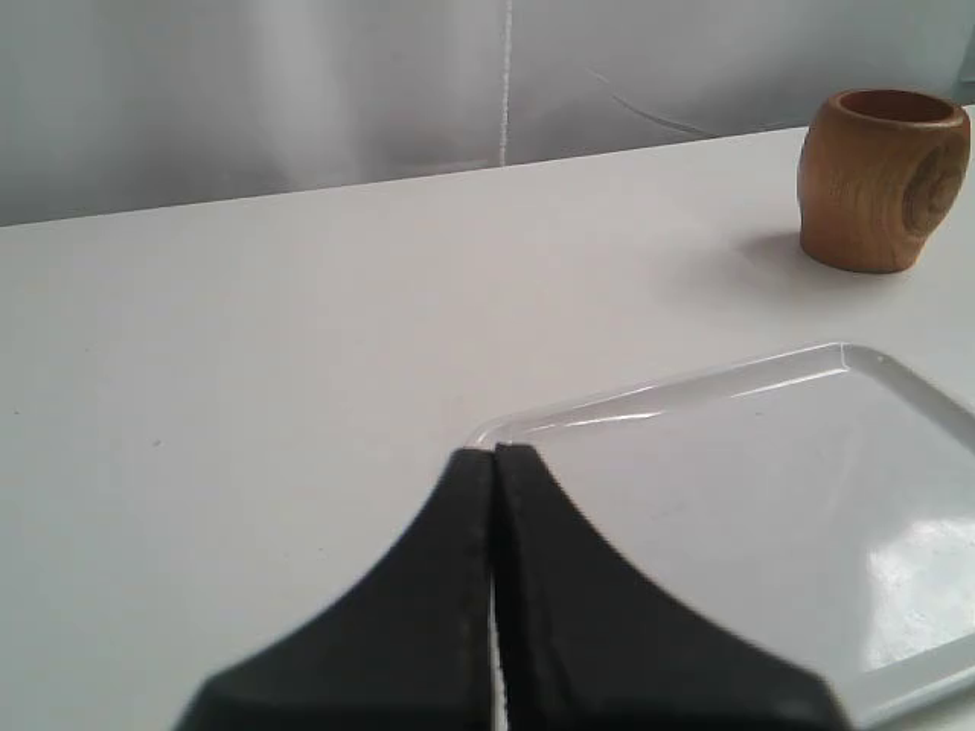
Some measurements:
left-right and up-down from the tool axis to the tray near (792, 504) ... right by 13.2 cm, then down by 11.3 cm
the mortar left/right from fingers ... right by 23.2 cm
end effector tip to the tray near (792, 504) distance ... 25.0 cm
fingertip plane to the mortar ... 34.5 cm
